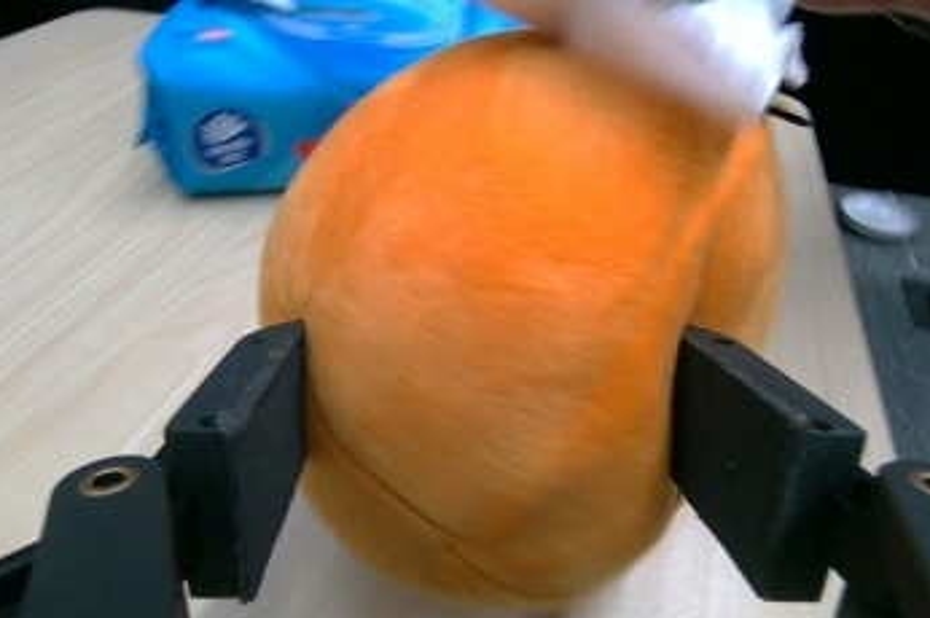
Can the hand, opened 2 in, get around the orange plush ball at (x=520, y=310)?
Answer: no
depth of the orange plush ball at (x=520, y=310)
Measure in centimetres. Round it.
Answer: 8 cm
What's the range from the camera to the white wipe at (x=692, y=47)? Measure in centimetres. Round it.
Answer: 10 cm
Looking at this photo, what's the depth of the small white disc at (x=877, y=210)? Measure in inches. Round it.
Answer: 51 in
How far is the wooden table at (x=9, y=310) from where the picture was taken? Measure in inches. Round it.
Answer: 9 in
